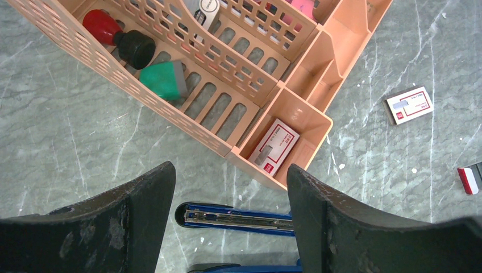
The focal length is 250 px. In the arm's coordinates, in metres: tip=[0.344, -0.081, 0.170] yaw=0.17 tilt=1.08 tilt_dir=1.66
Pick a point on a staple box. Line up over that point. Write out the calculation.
Staple box: pixel (274, 147)
Where the gripper would land: (215, 175)
Offset right in the image ≈ 0.071 m
Offset up in the image ≈ 0.035 m
Image right, in the arm's axes = (cos(yaw), sin(yaw)) = (cos(0.17), sin(0.17)) = (0.986, 0.169)
Image up, in the arm's axes = (-sin(yaw), cos(yaw)) = (-0.169, 0.986)
Move = offset right * image right + offset up * image up = 0.071 * (0.986, 0.169) + 0.035 * (-0.169, 0.986) = (0.064, 0.047) m
Target = tip + move = (0.344, -0.081) + (0.064, 0.047) = (0.408, -0.034) m
Length of the move = sqrt(0.064^2 + 0.047^2) = 0.079 m
Lined up before the move (within 0.02 m)? 0.079 >= 0.02, so no
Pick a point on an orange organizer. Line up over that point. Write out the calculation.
Orange organizer: pixel (244, 74)
Where the gripper would land: (215, 175)
Offset right in the image ≈ 0.025 m
Offset up in the image ≈ 0.107 m
Image right, in the arm's axes = (cos(yaw), sin(yaw)) = (cos(0.17), sin(0.17)) = (0.986, 0.169)
Image up, in the arm's axes = (-sin(yaw), cos(yaw)) = (-0.169, 0.986)
Move = offset right * image right + offset up * image up = 0.025 * (0.986, 0.169) + 0.107 * (-0.169, 0.986) = (0.007, 0.110) m
Target = tip + move = (0.344, -0.081) + (0.007, 0.110) = (0.351, 0.029) m
Length of the move = sqrt(0.007^2 + 0.110^2) = 0.110 m
Lined up before the move (within 0.02 m)? 0.110 >= 0.02, so no
